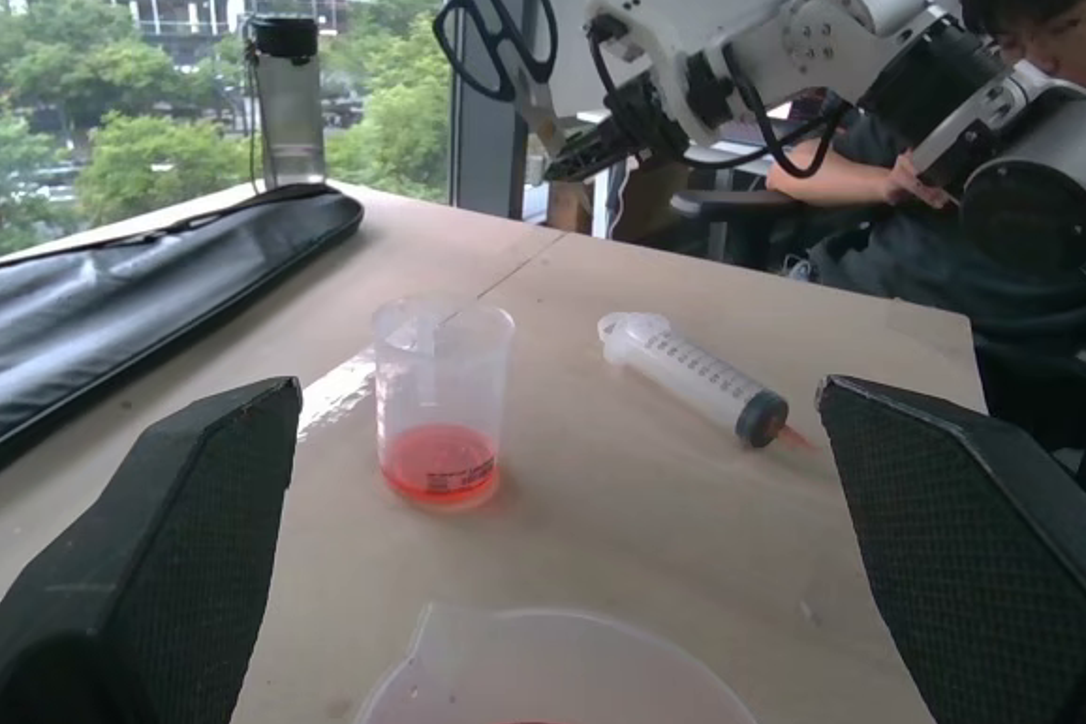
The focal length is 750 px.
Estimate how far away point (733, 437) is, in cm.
45.2
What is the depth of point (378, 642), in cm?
30.0
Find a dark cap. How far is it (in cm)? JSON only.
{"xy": [280, 36], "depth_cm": 74.3}
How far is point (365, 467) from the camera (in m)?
0.402
